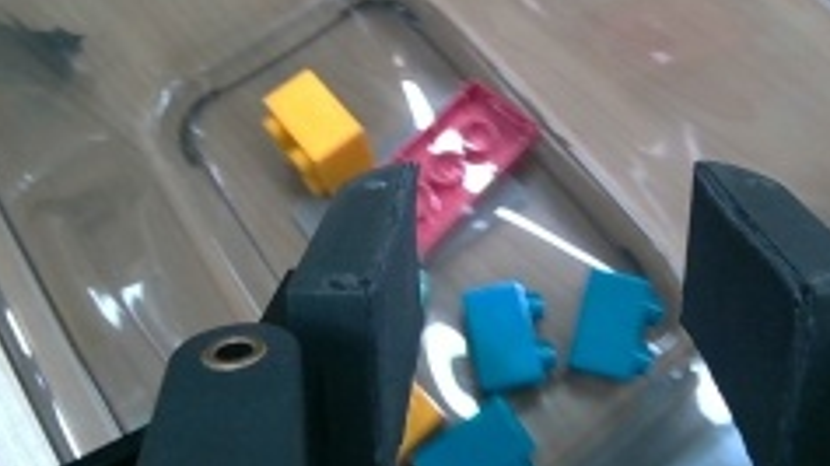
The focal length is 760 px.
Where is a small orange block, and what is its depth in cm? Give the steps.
Position in the image: (309, 124)
Endpoints: (285, 156), (344, 112)
Size in pixels = sqrt((344 - 285)^2 + (156 - 112)^2) = 74 px
Physical size ≈ 2.5 cm
Distance = focal length * physical size / size in pixels = 760 * 2.5 / 74 = 25.7 cm
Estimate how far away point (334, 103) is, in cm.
24.9
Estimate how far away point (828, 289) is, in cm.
6.9
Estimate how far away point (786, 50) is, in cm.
16.4
